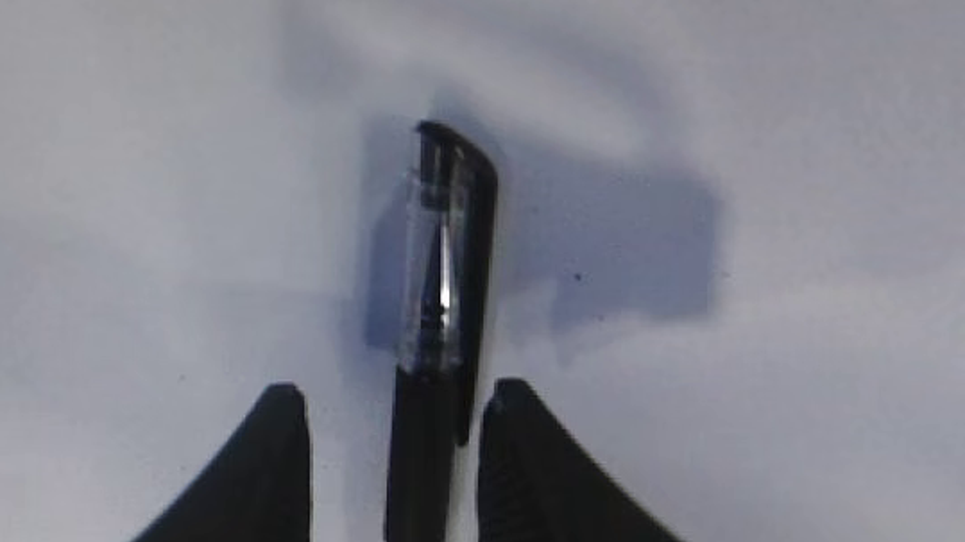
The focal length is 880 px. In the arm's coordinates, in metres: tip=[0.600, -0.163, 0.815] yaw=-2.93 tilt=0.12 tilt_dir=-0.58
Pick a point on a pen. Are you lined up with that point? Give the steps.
Pen: at (435, 347)
Where the gripper would land: (393, 353)
Offset right in the picture ≈ 0.006 m
Offset up in the picture ≈ 0.002 m
Picture right, in the arm's axes = (cos(yaw), sin(yaw)) = (cos(-2.93), sin(-2.93)) = (-0.978, -0.210)
Picture up, in the arm's axes = (-sin(yaw), cos(yaw)) = (0.210, -0.978)
Move = offset right × picture right + offset up × picture up = 0.006 × (-0.978, -0.210) + 0.002 × (0.210, -0.978) = (-0.005, -0.003) m
Goal = tip + move = (0.600, -0.163) + (-0.005, -0.003) = (0.595, -0.166) m
Length of the move = √((-0.005)² + (-0.003)²) = 0.006 m
Lined up (within 0.02 m)? 0.006 < 0.02, so yes
